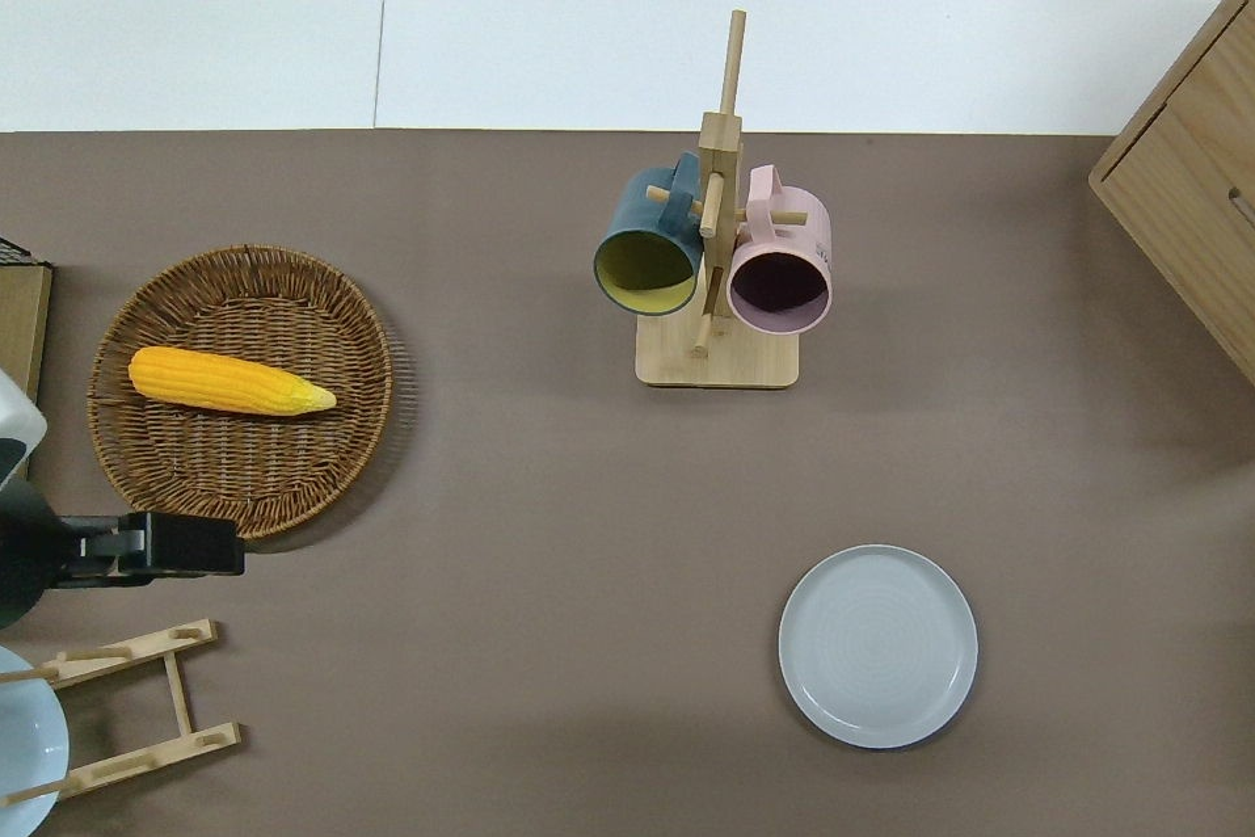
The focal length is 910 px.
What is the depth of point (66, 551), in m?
0.401
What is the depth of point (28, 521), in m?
0.384
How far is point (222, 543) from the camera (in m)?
0.459
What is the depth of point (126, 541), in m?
0.412
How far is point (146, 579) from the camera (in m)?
0.446
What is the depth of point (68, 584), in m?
0.424
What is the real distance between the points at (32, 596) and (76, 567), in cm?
2.3
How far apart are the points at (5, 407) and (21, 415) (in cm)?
0.5
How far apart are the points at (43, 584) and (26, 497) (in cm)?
3.8
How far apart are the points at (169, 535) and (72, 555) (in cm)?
3.7
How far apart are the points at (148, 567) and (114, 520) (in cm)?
4.9
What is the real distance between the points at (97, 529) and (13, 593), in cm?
4.5
